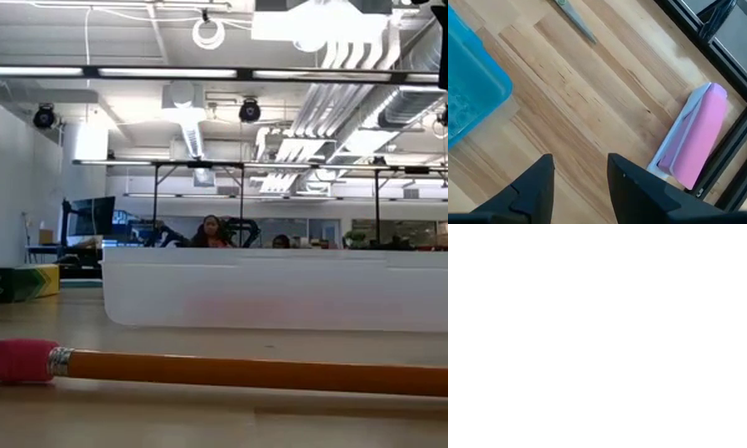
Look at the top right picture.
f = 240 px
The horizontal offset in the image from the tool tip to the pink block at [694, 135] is 16 cm to the right.
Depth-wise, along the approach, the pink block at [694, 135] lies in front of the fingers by 19 cm.
